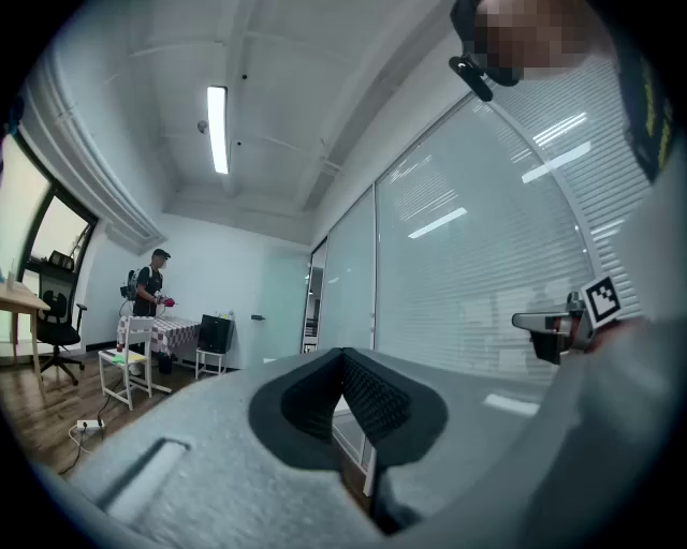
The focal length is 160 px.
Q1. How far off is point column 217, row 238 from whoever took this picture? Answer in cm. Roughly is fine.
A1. 246 centimeters or so.

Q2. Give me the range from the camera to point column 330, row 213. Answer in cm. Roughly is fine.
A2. Approximately 250 centimeters.

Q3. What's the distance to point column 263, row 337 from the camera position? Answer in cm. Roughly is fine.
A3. Point column 263, row 337 sits about 245 centimeters away.

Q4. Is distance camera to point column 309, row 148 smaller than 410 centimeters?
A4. yes

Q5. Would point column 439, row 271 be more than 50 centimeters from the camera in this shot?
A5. yes

